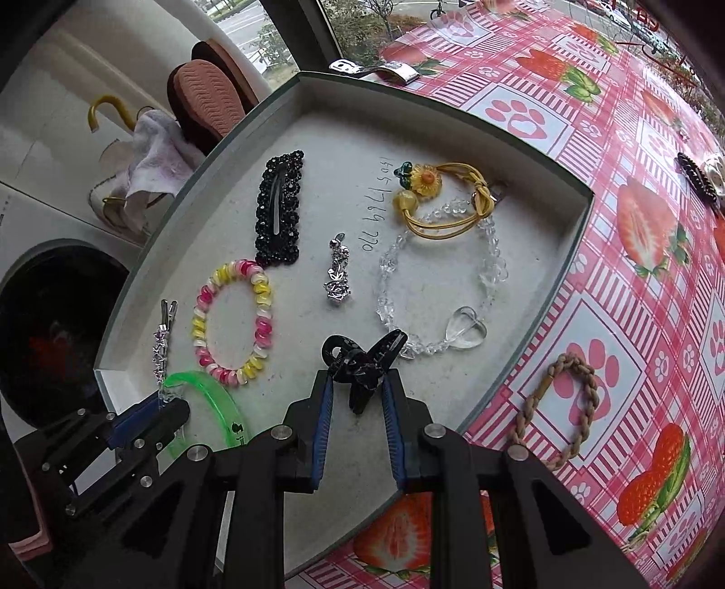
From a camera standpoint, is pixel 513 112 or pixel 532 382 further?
pixel 513 112

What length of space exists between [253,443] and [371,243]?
0.110 metres

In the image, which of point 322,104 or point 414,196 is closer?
point 414,196

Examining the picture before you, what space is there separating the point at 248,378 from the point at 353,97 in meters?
0.189

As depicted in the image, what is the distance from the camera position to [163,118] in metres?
0.295

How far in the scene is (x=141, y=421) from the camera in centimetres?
12.4

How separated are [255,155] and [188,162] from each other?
28.5 centimetres

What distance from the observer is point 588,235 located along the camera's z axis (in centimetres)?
11.6

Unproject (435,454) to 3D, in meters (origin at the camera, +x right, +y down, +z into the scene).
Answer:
(0.023, 0.041, 0.070)

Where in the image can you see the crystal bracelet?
[490,267]

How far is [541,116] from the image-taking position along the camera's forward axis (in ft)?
0.439

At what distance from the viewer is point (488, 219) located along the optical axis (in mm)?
125

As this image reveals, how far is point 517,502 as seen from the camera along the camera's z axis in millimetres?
47

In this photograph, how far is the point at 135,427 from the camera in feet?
0.387

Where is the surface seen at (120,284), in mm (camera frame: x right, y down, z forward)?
(-543, -58, 475)

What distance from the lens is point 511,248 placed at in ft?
0.408

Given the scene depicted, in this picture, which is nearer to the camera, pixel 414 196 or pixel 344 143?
pixel 414 196

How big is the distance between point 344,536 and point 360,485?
32 mm
